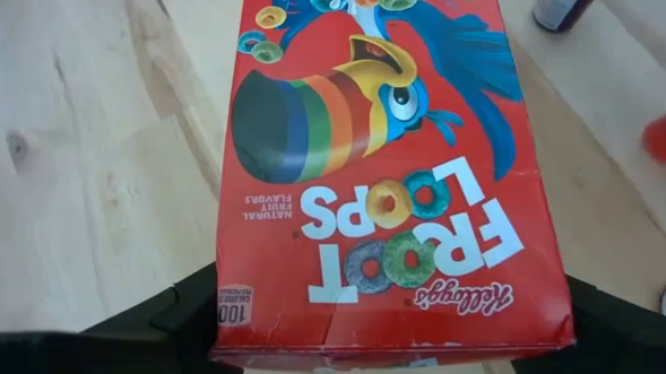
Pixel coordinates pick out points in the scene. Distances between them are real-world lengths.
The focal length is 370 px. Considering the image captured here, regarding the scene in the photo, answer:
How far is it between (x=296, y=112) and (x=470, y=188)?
1.65 inches

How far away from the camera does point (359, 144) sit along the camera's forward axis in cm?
8.1

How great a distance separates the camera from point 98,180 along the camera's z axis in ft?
0.50

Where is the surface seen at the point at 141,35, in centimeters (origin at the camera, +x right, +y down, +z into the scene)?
(-8.9, -7.1, 17.2)

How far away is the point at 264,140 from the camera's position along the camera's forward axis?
8.3cm

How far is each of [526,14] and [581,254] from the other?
0.11 meters

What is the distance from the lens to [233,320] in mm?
68

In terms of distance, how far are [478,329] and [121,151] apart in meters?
0.15

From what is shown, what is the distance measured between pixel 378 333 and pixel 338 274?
13 millimetres

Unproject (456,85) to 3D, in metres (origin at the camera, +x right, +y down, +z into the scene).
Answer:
(0.029, -0.024, 0.085)

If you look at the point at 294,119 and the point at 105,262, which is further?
the point at 105,262

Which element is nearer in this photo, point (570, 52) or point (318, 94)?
point (318, 94)

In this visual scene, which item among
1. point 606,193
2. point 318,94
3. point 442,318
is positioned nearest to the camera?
point 442,318

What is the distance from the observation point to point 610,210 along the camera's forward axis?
13.4 centimetres

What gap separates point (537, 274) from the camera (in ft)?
0.22

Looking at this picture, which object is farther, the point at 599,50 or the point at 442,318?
the point at 599,50

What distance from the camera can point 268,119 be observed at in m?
0.09

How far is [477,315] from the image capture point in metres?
0.07

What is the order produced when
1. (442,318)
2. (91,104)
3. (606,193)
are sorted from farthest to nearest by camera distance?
(91,104) > (606,193) > (442,318)

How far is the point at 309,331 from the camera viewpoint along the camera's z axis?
0.07 metres

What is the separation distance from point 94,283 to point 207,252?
1.76 inches

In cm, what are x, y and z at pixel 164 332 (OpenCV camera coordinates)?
(-2.7, 2.3, 5.8)

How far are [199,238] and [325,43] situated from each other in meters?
0.09
